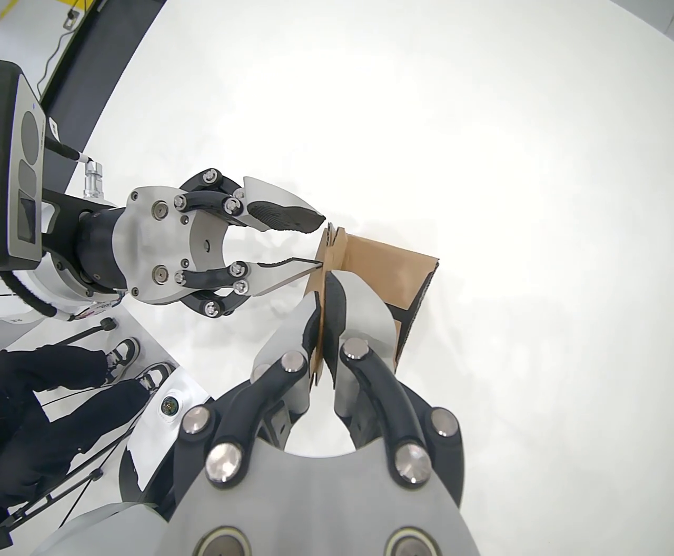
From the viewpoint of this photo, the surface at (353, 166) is 27 cm away.
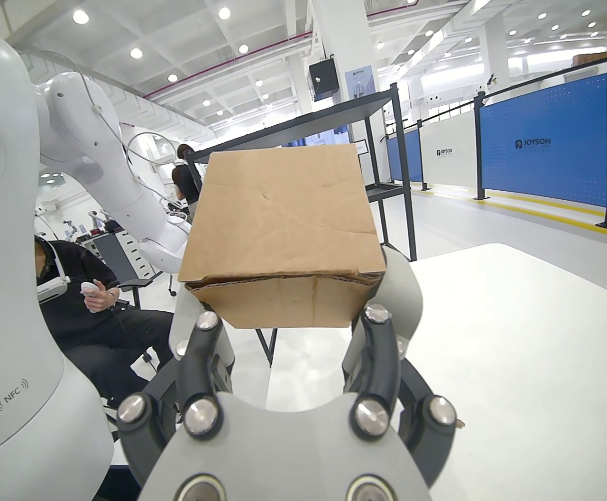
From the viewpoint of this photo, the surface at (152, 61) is 498 cm away.
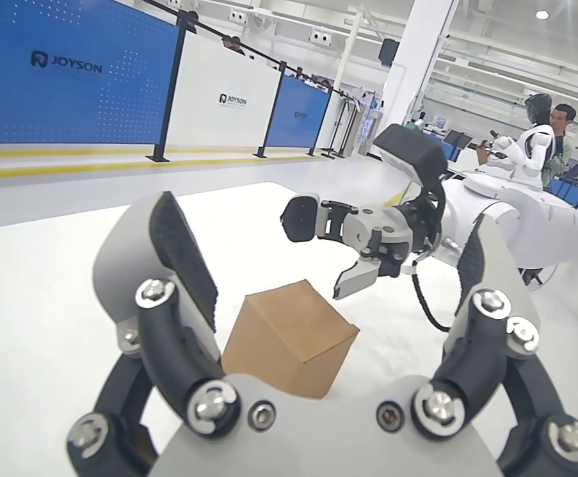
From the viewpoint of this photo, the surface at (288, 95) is 369 cm away.
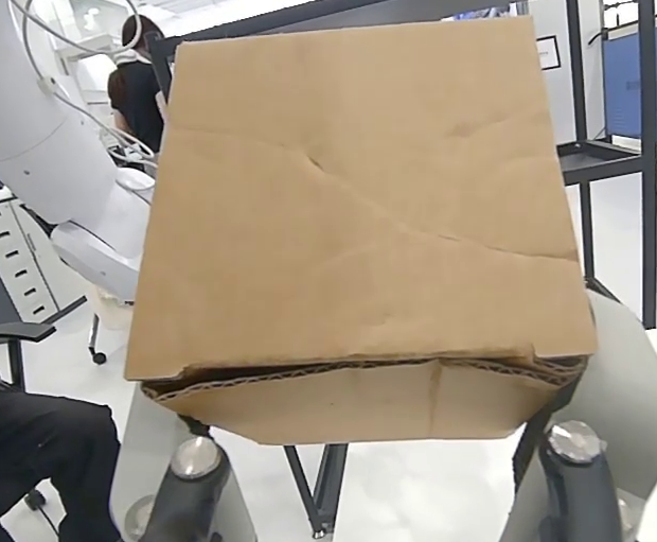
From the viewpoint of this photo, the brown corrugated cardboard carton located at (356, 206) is 9 cm away.
